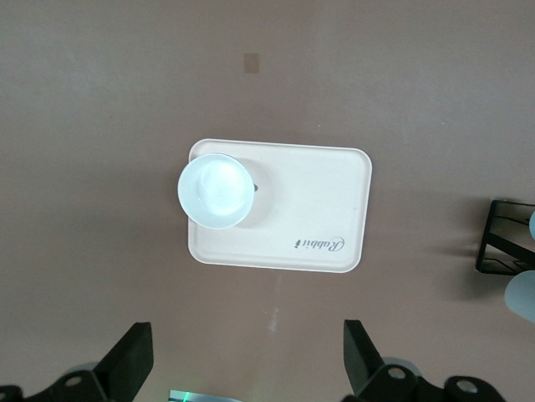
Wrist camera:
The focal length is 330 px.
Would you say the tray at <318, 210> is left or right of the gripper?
Right
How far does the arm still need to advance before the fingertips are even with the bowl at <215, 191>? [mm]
390 millimeters
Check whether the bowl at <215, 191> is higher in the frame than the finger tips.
Yes
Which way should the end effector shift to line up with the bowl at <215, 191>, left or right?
Left
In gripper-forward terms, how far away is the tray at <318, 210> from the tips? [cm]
40.5 centimeters
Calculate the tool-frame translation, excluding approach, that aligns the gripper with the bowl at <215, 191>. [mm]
Left: 83 millimeters / up: 51 millimeters
